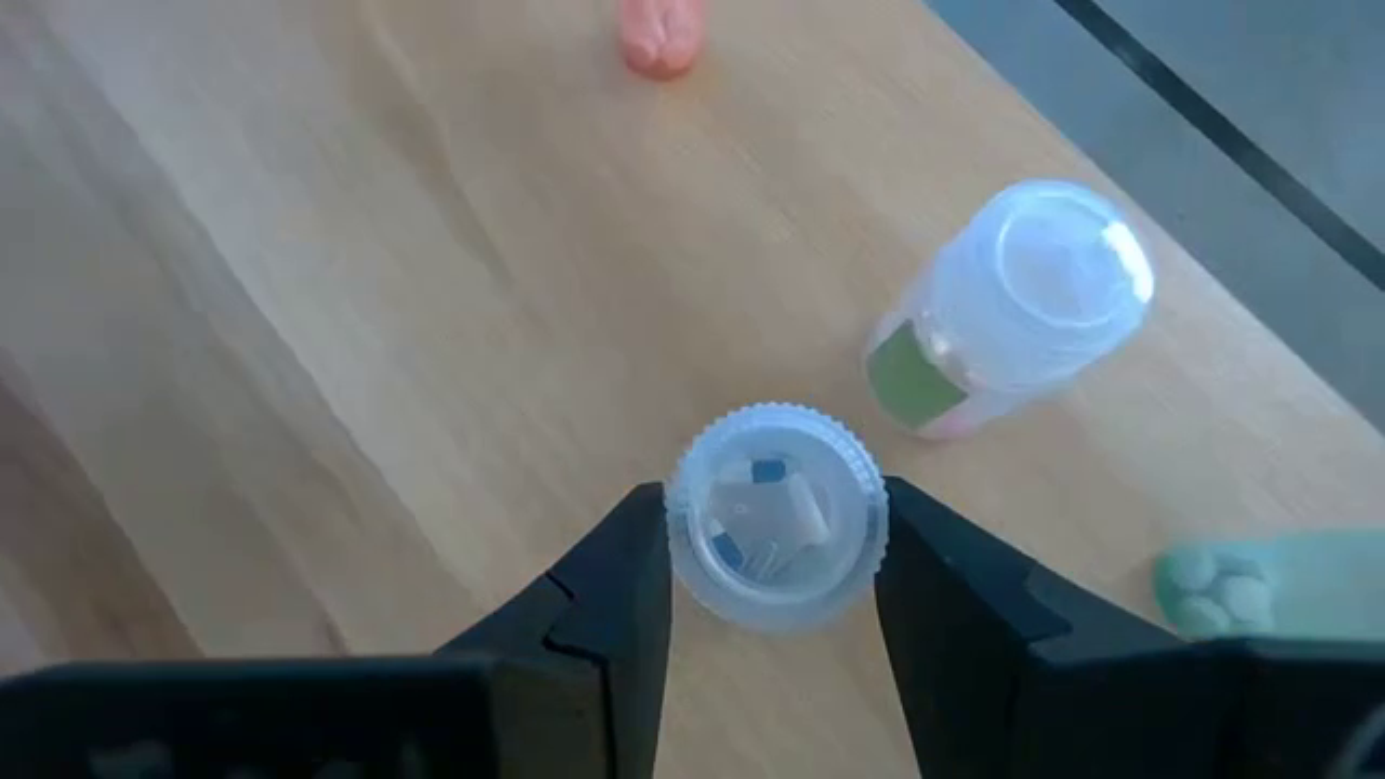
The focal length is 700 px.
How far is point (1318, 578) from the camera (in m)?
0.133
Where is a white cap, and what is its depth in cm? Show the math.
Position in the image: (775, 500)
Edge pixels: (776, 403), (776, 630)
Size in pixels = 630 - 403 = 227 px
True size ~ 3.2 cm
Distance from the camera = focal length * true size / size in pixels = 700 * 3.2 / 227 = 9.9 cm
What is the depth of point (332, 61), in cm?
18.0
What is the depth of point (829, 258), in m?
0.178
